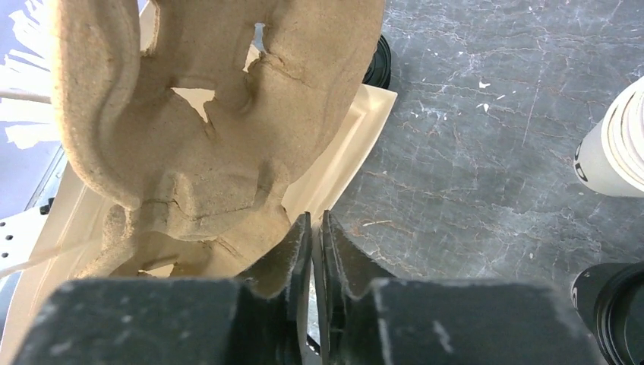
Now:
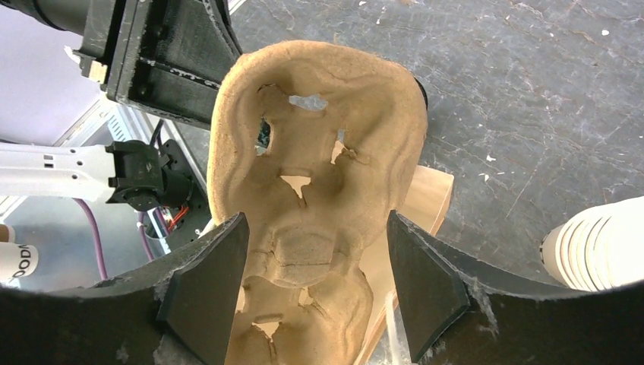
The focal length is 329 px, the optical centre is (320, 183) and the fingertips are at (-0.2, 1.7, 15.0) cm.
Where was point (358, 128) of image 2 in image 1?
[284, 25]
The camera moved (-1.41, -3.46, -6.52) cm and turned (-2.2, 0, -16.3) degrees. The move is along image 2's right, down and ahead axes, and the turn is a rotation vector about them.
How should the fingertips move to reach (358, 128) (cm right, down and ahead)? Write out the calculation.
Match in image 1: (284, 25)
Lens distortion: small
Without the rotation = (284, 25) rotated by (2.2, 0, 16.3) degrees = (332, 5)
Disparity in y = 5 − 128 = -123 px
Pixels from centre = 5 − 183 = -178 px
Depth = (focal length × move down − pixels from centre × move ahead) / disparity = (329 × (-3.46) − (-178) × (-6.52)) / (-123) = (-1138.34 − 1160.56) / (-123) = -2298.9 / (-123) = 18.7 cm
Right of the camera = (x − centre x) × depth / focal length = (358 − 320) × 18.7 / 329 = 2.2 cm
Down from the camera = (y − centre y) × depth / focal length = (128 − 183) × 18.7 / 329 = -3.1 cm
Offset = (right, down, depth) − fingertips = (2.2, -3.1, 18.7) − (-0.2, 1.7, 15.0) = (2.4, -4.8, 3.7) cm
Between the fingers? no
